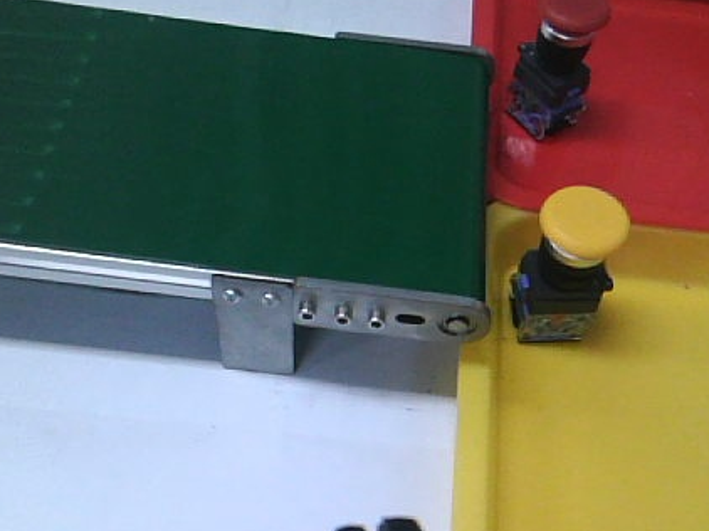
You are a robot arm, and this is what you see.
The yellow button at x=583, y=226 is approximately 3.6 centimeters in width.
Of the pair the yellow tray and the red button at x=573, y=10, the one farther out is the red button.
The distance between the lens and the yellow button at x=583, y=226 is 34.5 centimeters.
